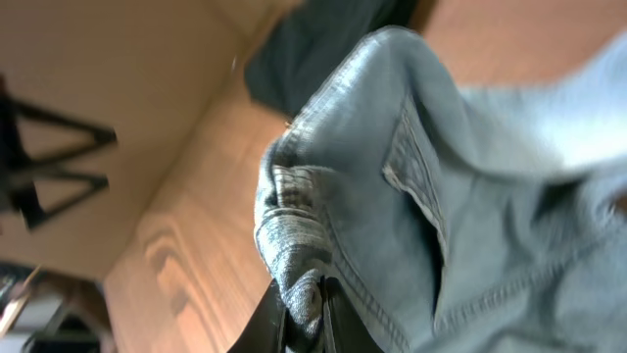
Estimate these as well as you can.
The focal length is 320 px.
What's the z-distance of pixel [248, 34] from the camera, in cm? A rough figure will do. 77
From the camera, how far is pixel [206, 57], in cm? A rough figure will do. 73
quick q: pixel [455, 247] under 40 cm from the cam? Yes.
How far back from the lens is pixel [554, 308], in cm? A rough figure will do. 21
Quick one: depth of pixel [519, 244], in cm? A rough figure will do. 24
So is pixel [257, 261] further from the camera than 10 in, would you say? Yes.
